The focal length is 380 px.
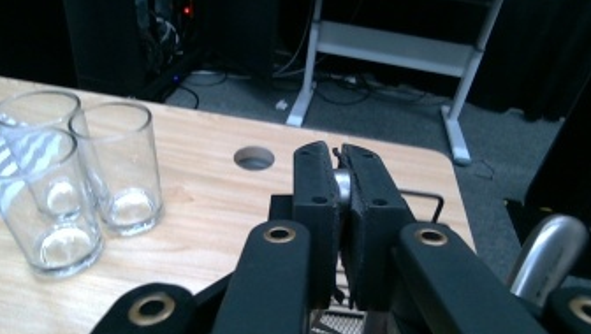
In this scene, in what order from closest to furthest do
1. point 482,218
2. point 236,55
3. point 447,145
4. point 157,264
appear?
point 157,264
point 482,218
point 447,145
point 236,55

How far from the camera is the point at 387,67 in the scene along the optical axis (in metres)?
2.104

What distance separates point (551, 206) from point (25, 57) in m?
1.902

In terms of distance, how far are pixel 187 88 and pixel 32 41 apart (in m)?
0.673

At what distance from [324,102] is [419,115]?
1.579 ft

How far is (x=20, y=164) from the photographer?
0.952 feet

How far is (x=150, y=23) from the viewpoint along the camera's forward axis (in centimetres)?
169.4

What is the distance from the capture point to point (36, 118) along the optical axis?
12.95 inches

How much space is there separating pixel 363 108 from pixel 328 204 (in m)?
1.876

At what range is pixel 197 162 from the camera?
0.451 m

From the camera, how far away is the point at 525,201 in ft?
4.241

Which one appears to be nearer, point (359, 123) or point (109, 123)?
point (109, 123)

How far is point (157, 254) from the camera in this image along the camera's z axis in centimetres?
34.4

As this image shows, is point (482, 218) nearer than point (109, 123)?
No

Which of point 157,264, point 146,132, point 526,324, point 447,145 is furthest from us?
point 447,145

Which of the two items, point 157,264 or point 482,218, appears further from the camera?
point 482,218

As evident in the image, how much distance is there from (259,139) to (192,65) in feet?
5.320

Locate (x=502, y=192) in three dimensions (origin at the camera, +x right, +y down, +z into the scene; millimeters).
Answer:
(812, 100, 1483)

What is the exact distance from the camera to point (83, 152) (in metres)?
0.292

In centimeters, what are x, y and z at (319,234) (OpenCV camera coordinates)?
(0.5, 1.4, 8.2)

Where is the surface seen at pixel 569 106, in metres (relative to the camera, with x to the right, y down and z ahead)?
(1.406, -0.313, 1.925)

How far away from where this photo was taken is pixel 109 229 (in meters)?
0.356

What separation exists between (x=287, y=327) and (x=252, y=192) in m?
0.372
